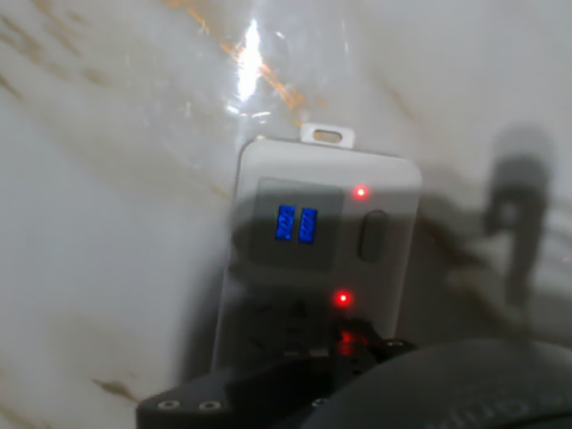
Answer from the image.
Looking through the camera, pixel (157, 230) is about 234 millimeters away.
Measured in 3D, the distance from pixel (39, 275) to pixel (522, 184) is 215 millimeters.
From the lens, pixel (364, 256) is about 210 millimeters away.
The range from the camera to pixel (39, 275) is 234 millimeters.
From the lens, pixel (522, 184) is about 241 millimeters away.
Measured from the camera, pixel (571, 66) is 235 millimeters away.
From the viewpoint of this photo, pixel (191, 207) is 234 millimeters away.
